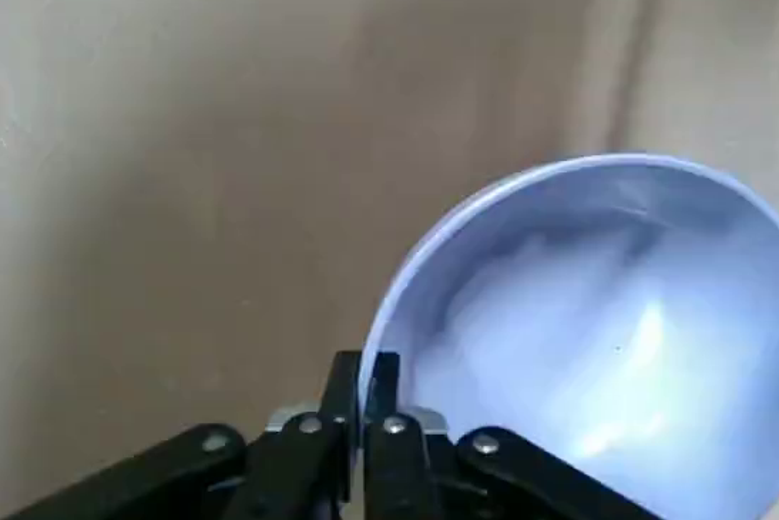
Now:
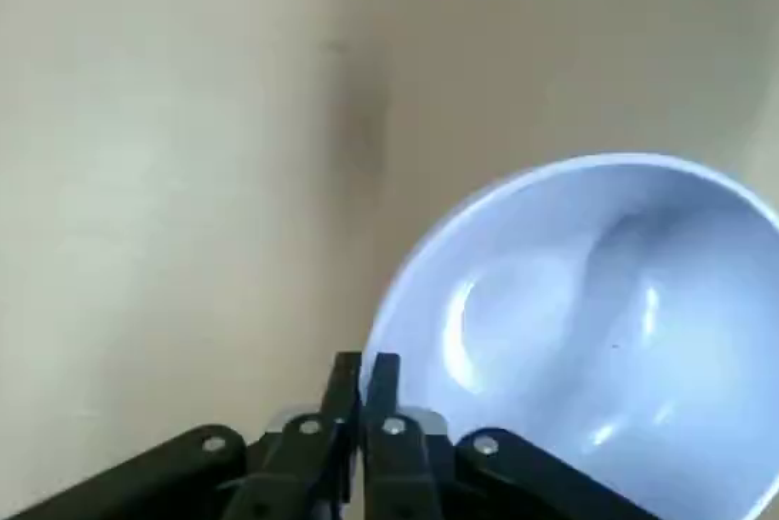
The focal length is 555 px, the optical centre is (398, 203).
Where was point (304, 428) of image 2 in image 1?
on the gripper
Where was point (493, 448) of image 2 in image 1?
on the gripper
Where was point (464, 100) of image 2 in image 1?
out of view
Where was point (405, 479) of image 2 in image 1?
on the gripper
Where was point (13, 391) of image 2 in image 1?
out of view
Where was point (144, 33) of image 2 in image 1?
out of view
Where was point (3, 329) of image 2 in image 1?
out of view
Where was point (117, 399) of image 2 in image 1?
out of view
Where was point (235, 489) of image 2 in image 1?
on the gripper
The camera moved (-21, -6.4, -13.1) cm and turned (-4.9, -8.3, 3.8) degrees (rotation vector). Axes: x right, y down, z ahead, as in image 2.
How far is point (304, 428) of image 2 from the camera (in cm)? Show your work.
In image 1: it moves with the camera, so can't triangulate
Depth by eye ≈ 10.8 cm
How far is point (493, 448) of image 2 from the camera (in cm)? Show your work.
In image 1: it moves with the camera, so can't triangulate
Depth by eye ≈ 10.1 cm
